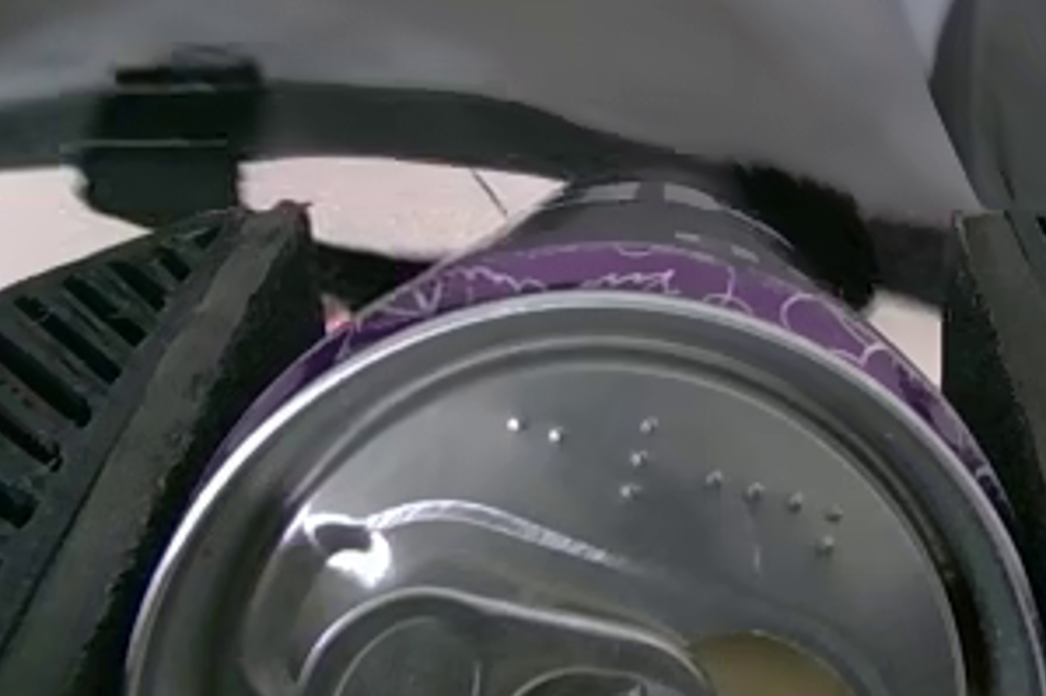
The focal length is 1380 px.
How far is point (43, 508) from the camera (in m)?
0.080
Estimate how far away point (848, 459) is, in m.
0.083
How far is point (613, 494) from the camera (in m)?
0.082
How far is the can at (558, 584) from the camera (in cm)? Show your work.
Actual size: about 5.0 cm
Edges: (155, 584), (1023, 584)
Apparent size = 1023 - 155 = 868 px
Distance = focal length * actual size / apparent size = 1380 * 5.0 / 868 = 7.9 cm
